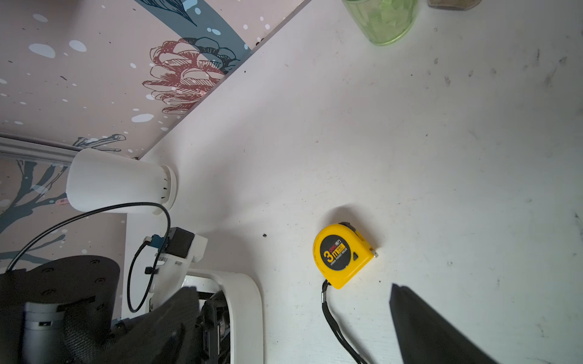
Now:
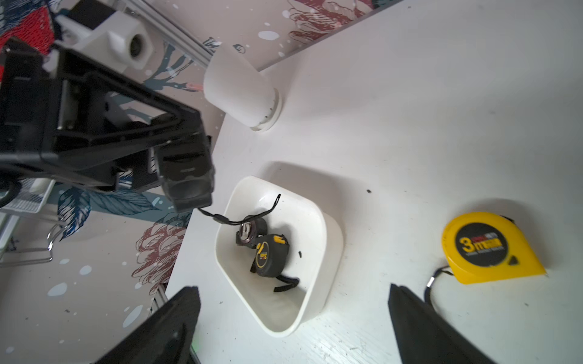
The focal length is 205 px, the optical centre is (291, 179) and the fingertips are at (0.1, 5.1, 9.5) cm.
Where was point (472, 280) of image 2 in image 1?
[341, 283]
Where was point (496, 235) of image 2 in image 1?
[340, 241]
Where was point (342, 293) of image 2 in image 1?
[275, 342]
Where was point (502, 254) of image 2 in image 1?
[348, 253]
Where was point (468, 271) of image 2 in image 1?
[336, 277]
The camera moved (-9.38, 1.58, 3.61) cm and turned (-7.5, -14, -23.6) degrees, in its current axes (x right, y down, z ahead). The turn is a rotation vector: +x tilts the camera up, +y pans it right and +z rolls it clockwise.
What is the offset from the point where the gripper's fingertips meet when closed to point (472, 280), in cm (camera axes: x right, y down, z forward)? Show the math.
Same point in image 1: (341, 283)
Lens distortion: small
With the camera's turn undone = (341, 283) rotated by (7.5, 14, 23.6) degrees = (349, 278)
Disparity in x = 349 - 472 = -123 px
Pixels from centre = 349 - 291 = 58 px
Depth = (focal length · move right - pixels from centre · move ahead) / disparity = (205 · (-9.38) - 58 · 3.61) / (-123) = (-1922.9 - 209.38) / (-123) = -2132.28 / (-123) = 17.3 cm
Right of the camera ≈ 15.2 cm
Down from the camera ≈ 8.0 cm
From the fingertips = (right, down, depth) - fingertips = (15.2, 8.0, 17.3) - (0.1, 5.1, 9.5) = (15.1, 2.9, 7.8) cm
Is that point where the fingertips would close? no
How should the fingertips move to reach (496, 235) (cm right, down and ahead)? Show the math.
Same point in image 1: (340, 241)
Lens distortion: small
With the camera's turn undone = (340, 241) rotated by (7.5, 14, 23.6) degrees = (367, 242)
Disparity in x = 367 - 496 = -129 px
Pixels from centre = 367 - 291 = 76 px
Depth = (focal length · move right - pixels from centre · move ahead) / disparity = (205 · (-9.38) - 76 · 3.61) / (-129) = (-1922.9 - 274.36) / (-129) = -2197.26 / (-129) = 17.0 cm
Right of the camera ≈ 17.0 cm
Down from the camera ≈ 4.4 cm
From the fingertips = (right, down, depth) - fingertips = (17.0, 4.4, 17.0) - (0.1, 5.1, 9.5) = (16.9, -0.7, 7.5) cm
Is that point where the fingertips would close? no
